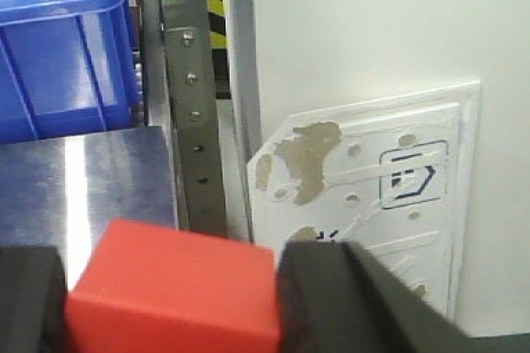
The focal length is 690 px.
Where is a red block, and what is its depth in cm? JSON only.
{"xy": [172, 310], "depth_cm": 9.2}
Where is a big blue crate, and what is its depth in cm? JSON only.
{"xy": [18, 54], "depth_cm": 57.6}
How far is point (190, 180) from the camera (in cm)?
79.5
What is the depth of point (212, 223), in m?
0.83
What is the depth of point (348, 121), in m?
0.85
